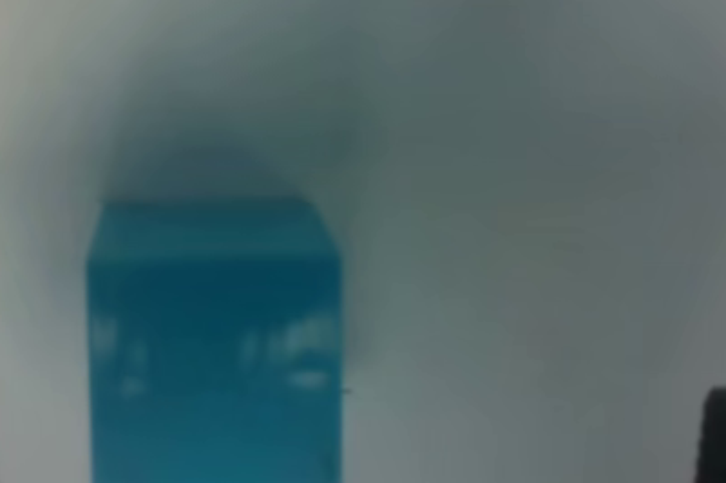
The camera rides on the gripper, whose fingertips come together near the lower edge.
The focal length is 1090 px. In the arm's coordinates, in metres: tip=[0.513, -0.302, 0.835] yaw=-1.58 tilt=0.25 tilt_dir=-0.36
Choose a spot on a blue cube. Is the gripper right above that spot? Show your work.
Blue cube: pixel (216, 346)
Where the gripper would land: (291, 322)
Gap right in the image ≈ -0.012 m
Gap up in the image ≈ -0.003 m
Image right, in the arm's axes = (cos(yaw), sin(yaw)) = (cos(-1.58), sin(-1.58)) = (-0.009, -1.000)
Image up, in the arm's axes = (-sin(yaw), cos(yaw)) = (1.000, -0.009)
Move = gap right × image right + gap up × image up = -0.012 × (-0.009, -1.000) + (-0.003) × (1.000, -0.009) = (-0.003, 0.012) m
Target = tip + move = (0.513, -0.302) + (-0.003, 0.012) = (0.510, -0.290) m
Distance to move = √((-0.003)² + 0.012²) = 0.012 m
Lined up (within 0.02 m)? 0.012 < 0.02, so yes
